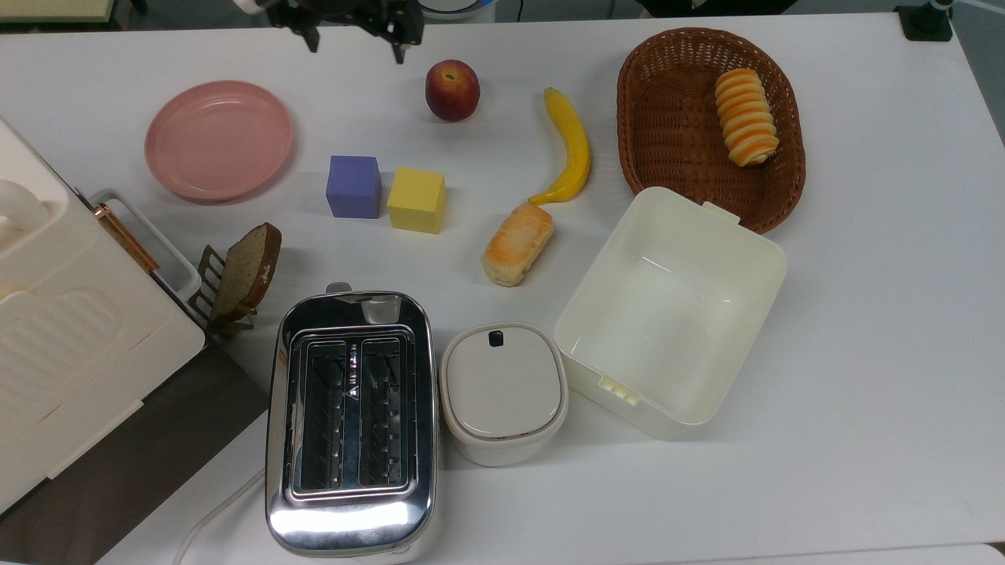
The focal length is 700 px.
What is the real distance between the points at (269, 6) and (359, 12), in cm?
8.8
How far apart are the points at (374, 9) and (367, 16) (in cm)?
1.4
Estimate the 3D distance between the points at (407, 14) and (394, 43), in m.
0.057
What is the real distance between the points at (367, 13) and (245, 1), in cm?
13.8
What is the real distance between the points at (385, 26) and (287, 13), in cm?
10.2
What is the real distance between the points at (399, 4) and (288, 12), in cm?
13.0
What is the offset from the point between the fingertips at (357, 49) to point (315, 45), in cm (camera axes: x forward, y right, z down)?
-0.4, -4.4, -0.3
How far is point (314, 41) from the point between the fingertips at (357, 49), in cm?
4.5
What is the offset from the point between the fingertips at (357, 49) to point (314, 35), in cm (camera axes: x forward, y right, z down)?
-1.1, -4.3, -1.0
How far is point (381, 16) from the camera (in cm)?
67.9
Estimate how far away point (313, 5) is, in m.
0.610
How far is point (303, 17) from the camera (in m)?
0.673
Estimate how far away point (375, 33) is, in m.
0.675
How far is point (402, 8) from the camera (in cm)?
63.9
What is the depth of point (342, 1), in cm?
60.5
